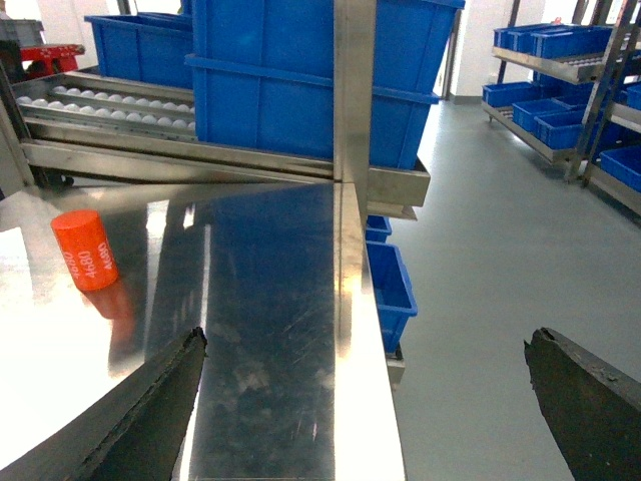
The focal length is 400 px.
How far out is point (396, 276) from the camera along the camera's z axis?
1.243 m

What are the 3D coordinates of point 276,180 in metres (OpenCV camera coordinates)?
(-0.096, -0.131, 0.761)

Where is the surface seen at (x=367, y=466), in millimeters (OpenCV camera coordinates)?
(28, 152, 280)

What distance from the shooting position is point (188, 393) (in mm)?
94

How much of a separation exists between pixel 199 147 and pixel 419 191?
44.1 cm

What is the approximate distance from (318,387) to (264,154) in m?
0.536

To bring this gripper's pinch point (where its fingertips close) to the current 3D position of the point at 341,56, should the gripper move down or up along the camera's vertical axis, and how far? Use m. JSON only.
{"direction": "up", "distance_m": 0.332}

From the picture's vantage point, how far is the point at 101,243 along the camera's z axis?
17.53 inches

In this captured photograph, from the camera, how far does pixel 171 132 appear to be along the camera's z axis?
2.988 feet

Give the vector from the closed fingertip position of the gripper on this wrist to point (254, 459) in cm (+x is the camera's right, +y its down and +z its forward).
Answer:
(-6.1, 12.7, 18.3)

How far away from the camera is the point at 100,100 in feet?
3.371

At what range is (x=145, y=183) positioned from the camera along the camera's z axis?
0.772m

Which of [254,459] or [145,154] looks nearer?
[254,459]

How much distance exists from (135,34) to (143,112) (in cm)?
28.3

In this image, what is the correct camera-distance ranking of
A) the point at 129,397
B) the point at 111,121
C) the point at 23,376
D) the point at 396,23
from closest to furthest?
the point at 129,397, the point at 23,376, the point at 396,23, the point at 111,121

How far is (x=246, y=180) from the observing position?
767 mm

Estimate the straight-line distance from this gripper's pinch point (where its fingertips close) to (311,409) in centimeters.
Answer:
24.4

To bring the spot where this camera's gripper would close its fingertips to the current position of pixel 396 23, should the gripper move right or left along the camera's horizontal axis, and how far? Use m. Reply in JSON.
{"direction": "right", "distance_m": 0.109}

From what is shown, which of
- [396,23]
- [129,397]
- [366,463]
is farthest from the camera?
[396,23]

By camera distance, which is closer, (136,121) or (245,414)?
(245,414)

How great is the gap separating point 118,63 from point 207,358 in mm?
1126

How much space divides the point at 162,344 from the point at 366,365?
0.195m

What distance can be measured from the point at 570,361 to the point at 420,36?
0.738 m

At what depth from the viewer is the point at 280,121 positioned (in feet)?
2.570

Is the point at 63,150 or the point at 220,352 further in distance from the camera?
the point at 63,150

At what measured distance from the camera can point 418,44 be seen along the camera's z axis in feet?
2.301

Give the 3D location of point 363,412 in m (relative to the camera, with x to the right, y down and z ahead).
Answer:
(0.028, 0.130, 0.318)
